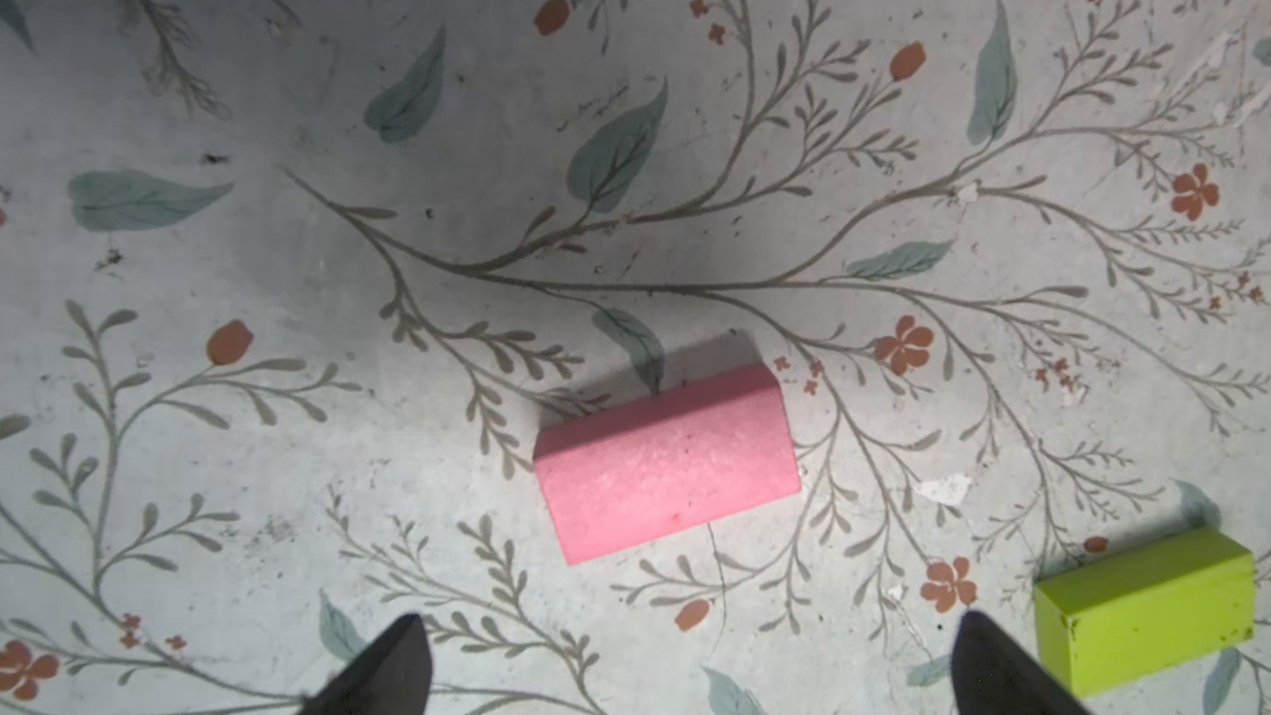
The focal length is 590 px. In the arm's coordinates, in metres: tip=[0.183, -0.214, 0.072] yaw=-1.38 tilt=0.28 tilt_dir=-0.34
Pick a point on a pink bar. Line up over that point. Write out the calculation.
Pink bar: pixel (680, 458)
Where the gripper would land: (654, 490)
Gap right in the image ≈ 0.006 m
Gap up in the image ≈ 0.007 m
Image right, in the arm's axes = (cos(yaw), sin(yaw)) = (cos(-1.38), sin(-1.38)) = (0.190, -0.982)
Image up, in the arm's axes = (-sin(yaw), cos(yaw)) = (0.982, 0.190)
Move = gap right · image right + gap up · image up = 0.006 · (0.190, -0.982) + 0.007 · (0.982, 0.190) = (0.008, -0.005) m
New position = tip + move = (0.183, -0.214) + (0.008, -0.005) = (0.191, -0.219) m
Distance to move = √(0.008² + (-0.005)²) = 0.009 m
Lined up to begin with (within 0.02 m)? 0.009 < 0.02, so yes
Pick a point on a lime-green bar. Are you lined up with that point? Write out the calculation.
Lime-green bar: pixel (1154, 608)
Where the gripper would land: (654, 490)
Gap right in the image ≈ 0.146 m
Gap up in the image ≈ -0.046 m
Image right, in the arm's axes = (cos(yaw), sin(yaw)) = (cos(-1.38), sin(-1.38)) = (0.190, -0.982)
Image up, in the arm's axes = (-sin(yaw), cos(yaw)) = (0.982, 0.190)
Move = gap right · image right + gap up · image up = 0.146 · (0.190, -0.982) + (-0.046) · (0.982, 0.190) = (-0.017, -0.152) m
New position = tip + move = (0.183, -0.214) + (-0.017, -0.152) = (0.166, -0.366) m
Distance to move = √((-0.017)² + (-0.152)²) = 0.153 m
Lined up (within 0.02 m)? 0.153 ≥ 0.02, so no
